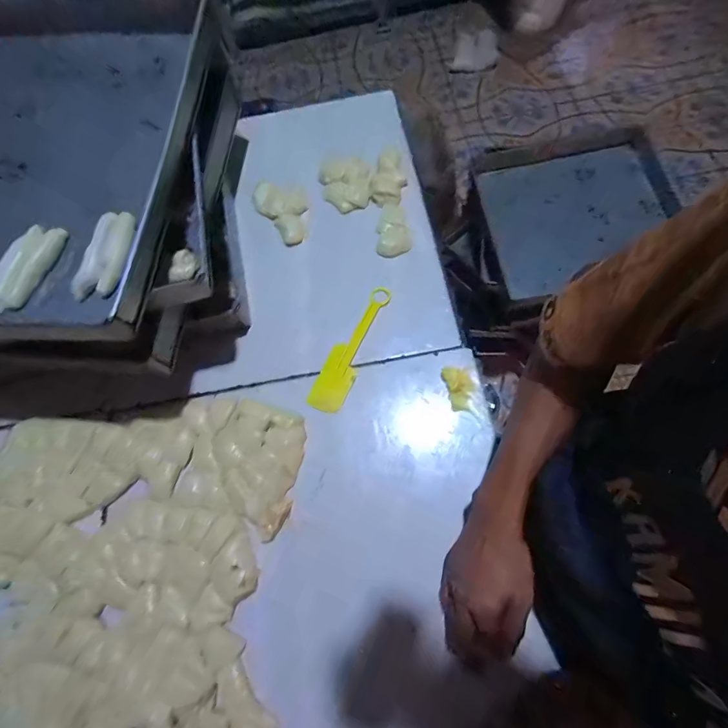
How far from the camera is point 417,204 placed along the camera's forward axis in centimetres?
63.1

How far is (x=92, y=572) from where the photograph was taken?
463mm

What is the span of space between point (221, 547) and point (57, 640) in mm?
199

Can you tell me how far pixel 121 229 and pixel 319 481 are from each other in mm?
356

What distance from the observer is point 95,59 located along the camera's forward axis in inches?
21.01

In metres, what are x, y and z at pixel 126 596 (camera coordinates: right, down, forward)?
(-0.267, 0.261, 0.451)

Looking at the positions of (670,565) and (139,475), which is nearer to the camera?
(670,565)

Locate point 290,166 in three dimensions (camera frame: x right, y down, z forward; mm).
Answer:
(-142, -379, 774)

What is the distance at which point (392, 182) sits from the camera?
0.63 meters

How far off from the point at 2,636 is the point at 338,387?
47.0 centimetres

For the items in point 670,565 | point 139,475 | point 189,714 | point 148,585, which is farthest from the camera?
point 139,475

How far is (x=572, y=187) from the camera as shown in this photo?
3.664 feet

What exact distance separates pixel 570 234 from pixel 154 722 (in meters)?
1.28

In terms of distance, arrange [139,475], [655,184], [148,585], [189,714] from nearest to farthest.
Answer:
[189,714]
[148,585]
[139,475]
[655,184]

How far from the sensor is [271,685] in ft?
1.39

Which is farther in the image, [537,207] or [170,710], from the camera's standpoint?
[537,207]

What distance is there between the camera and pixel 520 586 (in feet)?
1.26

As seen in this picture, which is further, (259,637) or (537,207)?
(537,207)

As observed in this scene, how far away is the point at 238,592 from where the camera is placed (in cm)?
44.9

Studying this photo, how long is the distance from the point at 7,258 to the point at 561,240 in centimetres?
119.0

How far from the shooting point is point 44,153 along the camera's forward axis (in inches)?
19.41

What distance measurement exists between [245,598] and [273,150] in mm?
729

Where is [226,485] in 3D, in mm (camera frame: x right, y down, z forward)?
(-166, 148, 488)
